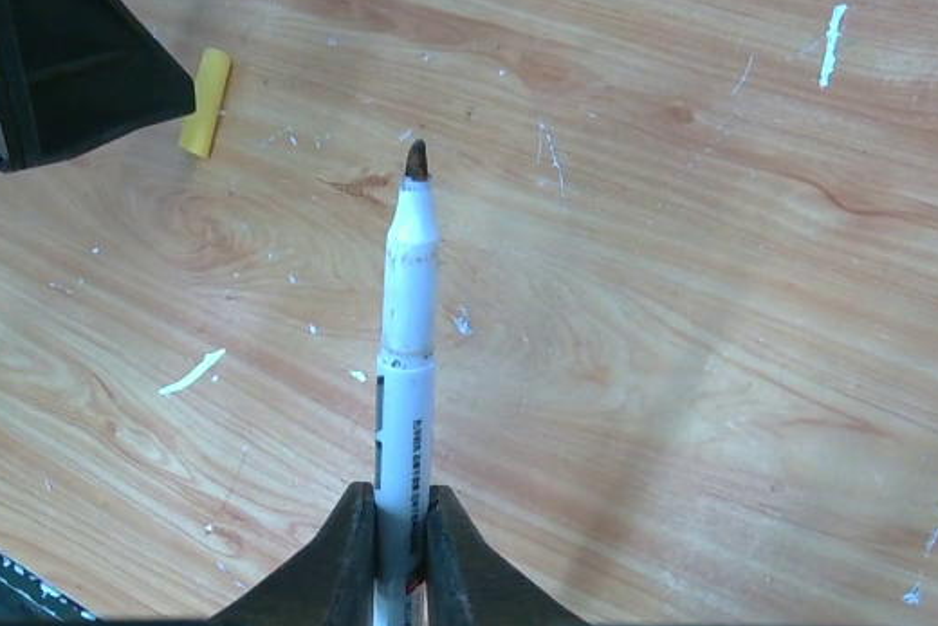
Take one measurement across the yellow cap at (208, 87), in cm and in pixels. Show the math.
True size ≈ 4.1 cm
Edges: (193, 152), (217, 50)
Size in the image = √((217 - 193)² + (152 - 50)²) = 105 px
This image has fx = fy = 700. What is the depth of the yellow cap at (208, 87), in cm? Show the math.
Depth = focal length · true size / size in the image = 700 · 4.1 / 105 = 27.3 cm
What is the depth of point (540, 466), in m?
0.240
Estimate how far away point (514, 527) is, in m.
0.241
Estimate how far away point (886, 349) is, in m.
0.210
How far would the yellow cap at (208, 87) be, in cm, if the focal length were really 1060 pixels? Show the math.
Depth = focal length · true size / size in the image = 1060 · 4.1 / 105 = 41.4 cm
